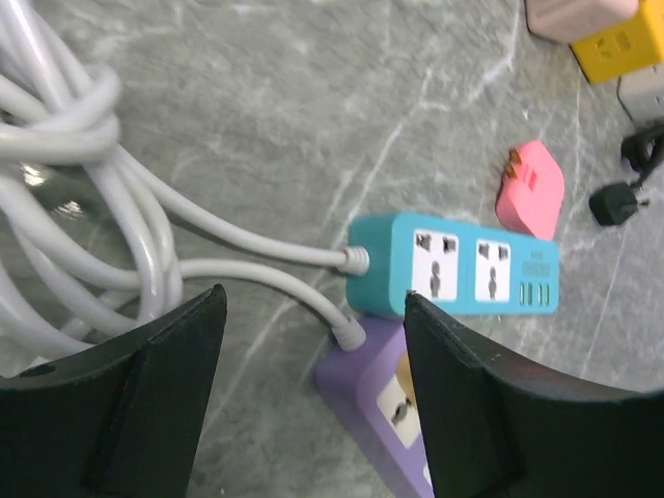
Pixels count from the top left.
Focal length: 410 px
**Can you tell how far the pink adapter at (531, 194) is from the camera, in mm? Answer in JSON.**
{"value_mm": 283}

**Can you tell how far the black plug at (614, 202) is from the camera, in mm? Answer in JSON.**
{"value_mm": 360}

**Can you tell how far the teal power strip at (471, 269) is from the camera, in mm? Answer in JSON.**
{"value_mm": 217}

**Can you tell how far the purple power strip at (358, 384) is from the camera, in mm? Answer in JSON.**
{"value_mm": 171}

**How much left-right adjustment before the fingers are lined up with the black plug at (614, 202), in mm? Answer in JSON. Positive means right.**
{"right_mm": 258}

**Which way, and how far, should the hand shift sideways to be centered on the pink adapter at (531, 194), in mm? Answer in JSON. Count right as positive.**
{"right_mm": 145}

